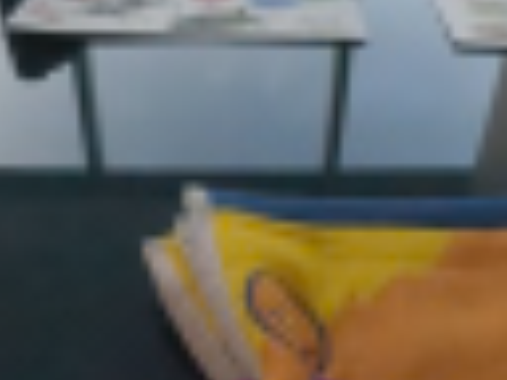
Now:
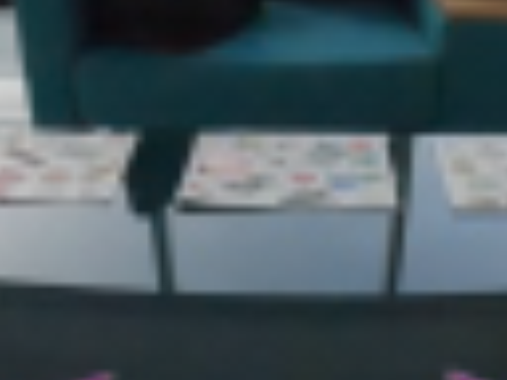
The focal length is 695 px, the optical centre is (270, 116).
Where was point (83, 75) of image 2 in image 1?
out of view
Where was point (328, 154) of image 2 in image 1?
out of view
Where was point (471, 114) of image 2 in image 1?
out of view
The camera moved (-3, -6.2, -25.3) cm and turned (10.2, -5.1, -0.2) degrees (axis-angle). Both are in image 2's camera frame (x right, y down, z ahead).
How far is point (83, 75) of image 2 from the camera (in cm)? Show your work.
In image 1: out of view, so can't triangulate
Estimated depth ≈ 112.5 cm
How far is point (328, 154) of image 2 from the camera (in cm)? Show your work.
In image 1: out of view, so can't triangulate
Estimated depth ≈ 74.5 cm
